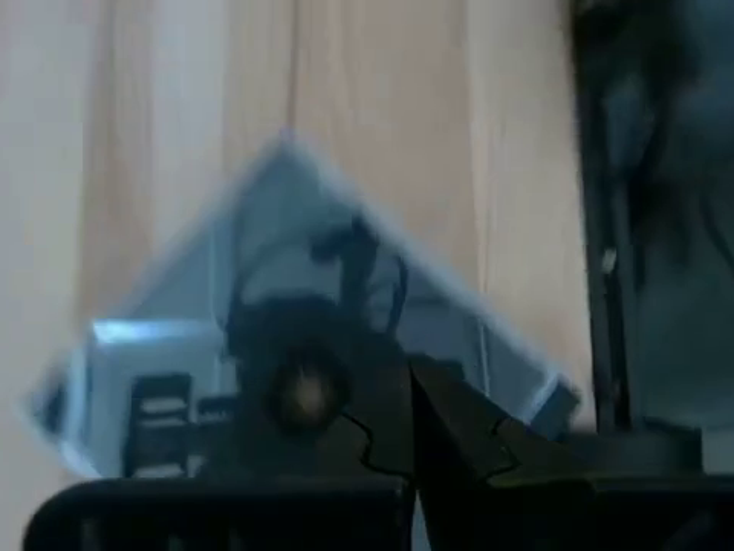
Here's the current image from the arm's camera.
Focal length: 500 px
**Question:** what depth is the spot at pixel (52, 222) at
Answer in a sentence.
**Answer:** Seen from the camera, the spot at pixel (52, 222) lies at a depth of 177mm.

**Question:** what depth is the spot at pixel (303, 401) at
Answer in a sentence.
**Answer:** Seen from the camera, the spot at pixel (303, 401) lies at a depth of 178mm.

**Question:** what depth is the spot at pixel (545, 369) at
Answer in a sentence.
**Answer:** Seen from the camera, the spot at pixel (545, 369) lies at a depth of 196mm.

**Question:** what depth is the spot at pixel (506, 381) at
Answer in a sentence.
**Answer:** Seen from the camera, the spot at pixel (506, 381) lies at a depth of 193mm.

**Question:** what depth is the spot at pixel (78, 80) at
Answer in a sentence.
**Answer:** Seen from the camera, the spot at pixel (78, 80) lies at a depth of 187mm.

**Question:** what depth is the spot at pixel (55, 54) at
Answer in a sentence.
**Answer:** Seen from the camera, the spot at pixel (55, 54) lies at a depth of 187mm.

